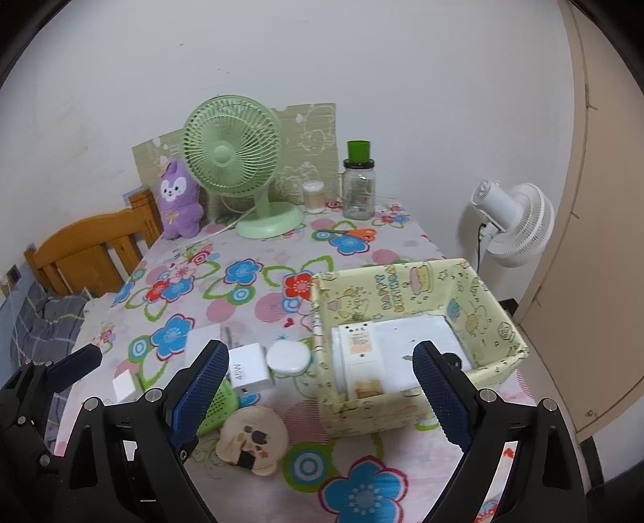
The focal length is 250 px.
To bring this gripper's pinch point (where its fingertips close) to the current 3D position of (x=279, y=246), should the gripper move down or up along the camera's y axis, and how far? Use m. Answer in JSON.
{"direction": "up", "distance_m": 0.098}

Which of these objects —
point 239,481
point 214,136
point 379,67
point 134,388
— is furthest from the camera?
point 379,67

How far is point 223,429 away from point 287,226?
444 mm

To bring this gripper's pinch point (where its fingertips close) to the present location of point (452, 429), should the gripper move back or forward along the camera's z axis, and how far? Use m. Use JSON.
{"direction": "back", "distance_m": 0.064}

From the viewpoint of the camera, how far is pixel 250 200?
2.182ft

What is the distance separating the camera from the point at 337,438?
0.708ft

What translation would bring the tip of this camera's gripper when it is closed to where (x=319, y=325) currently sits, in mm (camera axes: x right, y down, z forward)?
(-2, 7, 86)

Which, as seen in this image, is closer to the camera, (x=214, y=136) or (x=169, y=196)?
(x=214, y=136)

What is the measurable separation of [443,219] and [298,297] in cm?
63.4

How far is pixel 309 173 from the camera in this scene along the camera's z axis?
2.104 feet

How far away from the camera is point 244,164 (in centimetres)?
40.5

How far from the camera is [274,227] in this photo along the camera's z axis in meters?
0.550

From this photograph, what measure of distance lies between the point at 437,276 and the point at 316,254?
0.825ft

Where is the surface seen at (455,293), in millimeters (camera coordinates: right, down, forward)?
(175, 23, 289)

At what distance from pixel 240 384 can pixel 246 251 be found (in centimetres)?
31.8

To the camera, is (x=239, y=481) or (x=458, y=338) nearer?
(x=239, y=481)

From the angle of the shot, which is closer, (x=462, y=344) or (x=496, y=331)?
(x=496, y=331)

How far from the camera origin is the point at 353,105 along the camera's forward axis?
20.90 inches

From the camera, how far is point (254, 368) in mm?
263

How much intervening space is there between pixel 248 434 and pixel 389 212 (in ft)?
1.882

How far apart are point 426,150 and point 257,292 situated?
2.005 feet

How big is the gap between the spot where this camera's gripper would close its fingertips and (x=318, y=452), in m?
0.161

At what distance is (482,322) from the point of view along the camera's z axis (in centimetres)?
23.0

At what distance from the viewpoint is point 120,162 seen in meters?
0.510

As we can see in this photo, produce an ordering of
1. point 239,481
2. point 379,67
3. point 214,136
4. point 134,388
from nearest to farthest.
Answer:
point 239,481, point 134,388, point 214,136, point 379,67

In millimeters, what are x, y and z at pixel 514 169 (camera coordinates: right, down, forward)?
(721, -395, 646)

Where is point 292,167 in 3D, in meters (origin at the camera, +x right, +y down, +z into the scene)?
(-0.077, -0.295, 0.625)
